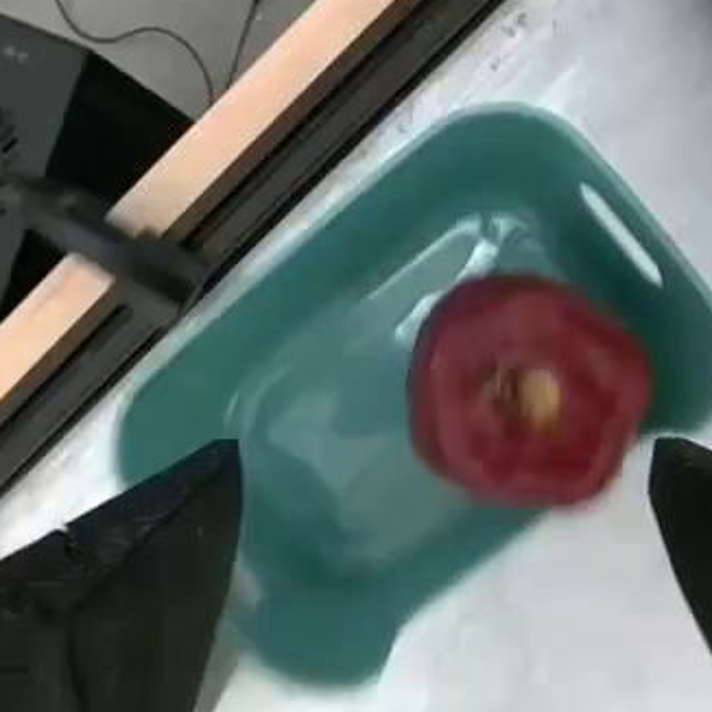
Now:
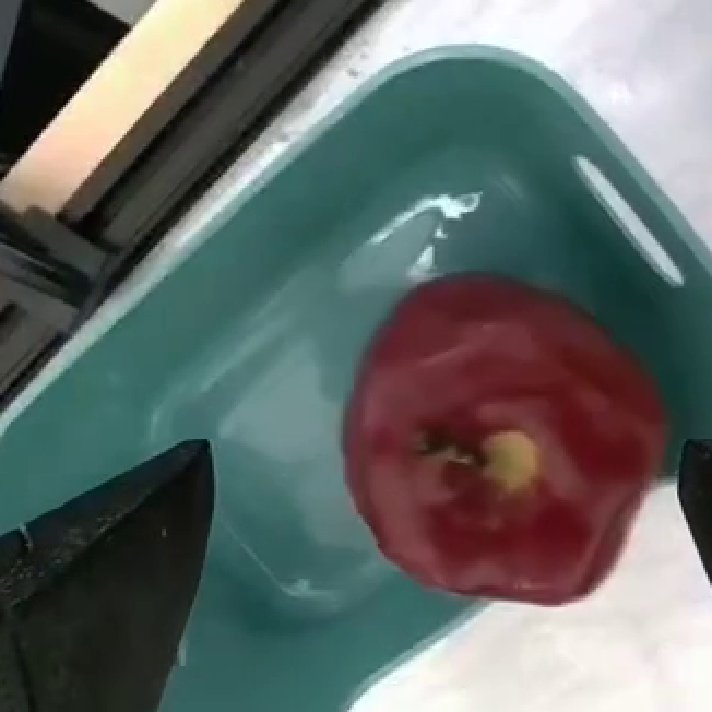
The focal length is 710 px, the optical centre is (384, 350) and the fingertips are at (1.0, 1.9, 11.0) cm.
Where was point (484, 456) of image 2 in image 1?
[521, 392]
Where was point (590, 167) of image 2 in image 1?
[592, 194]
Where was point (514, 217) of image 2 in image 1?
[530, 238]
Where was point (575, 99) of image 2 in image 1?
[582, 144]
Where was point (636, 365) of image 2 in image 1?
[630, 333]
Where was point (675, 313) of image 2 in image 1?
[659, 311]
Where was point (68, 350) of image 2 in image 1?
[173, 340]
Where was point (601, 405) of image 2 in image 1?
[605, 355]
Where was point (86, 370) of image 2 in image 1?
[193, 353]
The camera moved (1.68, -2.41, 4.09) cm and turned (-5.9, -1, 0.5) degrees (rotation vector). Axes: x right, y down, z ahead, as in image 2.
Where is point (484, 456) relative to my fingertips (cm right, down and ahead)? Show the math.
Match in image 1: (521, 392)
Lens distortion: small
With the camera's turn undone = (521, 392) rotated by (5.9, 1, -0.5) degrees = (534, 318)
Shift in y = 318 - 456 = -138 px
Pixels from centre = 318 - 350 = -32 px
Depth = (focal length * move down - pixels from centre * move ahead) / shift = (710 * (-2.41) - (-32) * 4.09) / (-138) = (-1711.1 - (-130.88)) / (-138) = -1580.22 / (-138) = 11.5 cm
Right of the camera = (x - centre x) * depth / focal length = (484 - 384) * 11.5 / 710 = 1.6 cm
Down from the camera = (y - centre y) * depth / focal length = (456 - 350) * 11.5 / 710 = 1.7 cm
From the fingertips = (right, down, depth) - fingertips = (1.6, 1.7, 11.5) - (1.0, 1.9, 11.0) = (0.6, -0.2, 0.5) cm
Would the fingertips close on that exact spot? yes
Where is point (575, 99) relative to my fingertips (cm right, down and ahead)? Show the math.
Match in image 1: (582, 144)
Lens distortion: small
With the camera's turn undone = (582, 144) rotated by (5.9, 1, -0.5) degrees = (601, 59)
Shift in y = 59 - 99 = -40 px
Pixels from centre = 59 - 350 = -291 px
Depth = (focal length * move down - pixels from centre * move ahead) / shift = (710 * (-2.41) - (-291) * 4.09) / (-40) = (-1711.1 - (-1190.19)) / (-40) = -520.91 / (-40) = 13.0 cm
Right of the camera = (x - centre x) * depth / focal length = (575 - 384) * 13.0 / 710 = 3.5 cm
Down from the camera = (y - centre y) * depth / focal length = (99 - 350) * 13.0 / 710 = -4.6 cm
From the fingertips = (right, down, depth) - fingertips = (3.5, -4.6, 13.0) - (1.0, 1.9, 11.0) = (2.5, -6.5, 2.0) cm
Would the fingertips close on that exact spot? no
